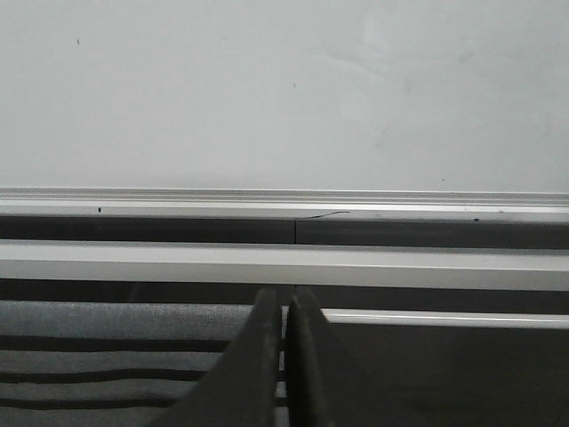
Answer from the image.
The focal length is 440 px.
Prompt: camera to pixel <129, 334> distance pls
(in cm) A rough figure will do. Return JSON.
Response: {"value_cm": 33}

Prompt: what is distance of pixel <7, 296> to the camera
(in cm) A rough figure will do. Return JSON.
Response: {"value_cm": 32}

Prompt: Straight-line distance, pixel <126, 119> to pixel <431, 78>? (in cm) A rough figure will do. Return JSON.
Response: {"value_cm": 15}

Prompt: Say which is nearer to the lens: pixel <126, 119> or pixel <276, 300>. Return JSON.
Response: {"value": "pixel <276, 300>"}

